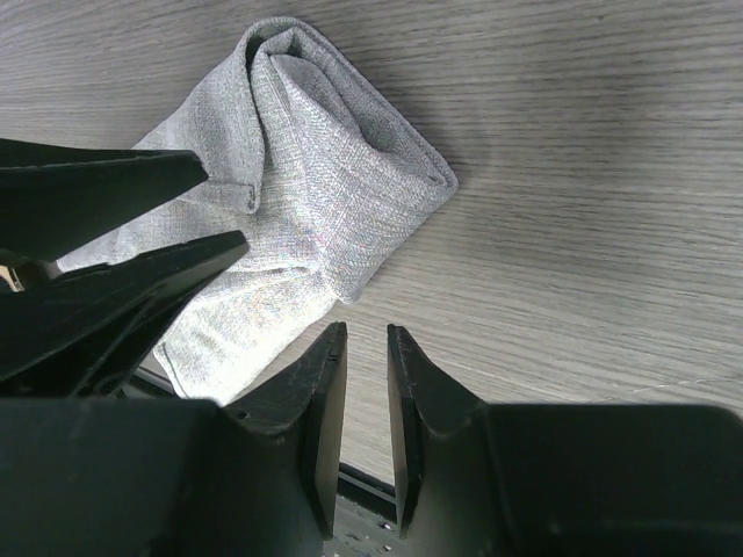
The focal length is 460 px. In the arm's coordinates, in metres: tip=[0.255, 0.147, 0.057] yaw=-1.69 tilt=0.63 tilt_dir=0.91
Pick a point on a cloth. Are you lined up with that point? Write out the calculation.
Cloth: pixel (320, 173)
Spot straight below the gripper: (427, 271)
Offset right in the picture ≈ -0.022 m
Offset up in the picture ≈ 0.048 m
Picture right, in the arm's axes = (cos(yaw), sin(yaw)) = (cos(-1.69), sin(-1.69)) = (-0.119, -0.993)
Picture up, in the arm's axes = (-sin(yaw), cos(yaw)) = (0.993, -0.119)
Move = offset right * picture right + offset up * picture up = -0.022 * (-0.119, -0.993) + 0.048 * (0.993, -0.119) = (0.050, 0.016) m
New position = tip + move = (0.255, 0.147) + (0.050, 0.016) = (0.305, 0.163) m
Distance to move = sqrt(0.050^2 + 0.016^2) = 0.052 m
Lined up (within 0.02 m)? 0.052 >= 0.02, so no
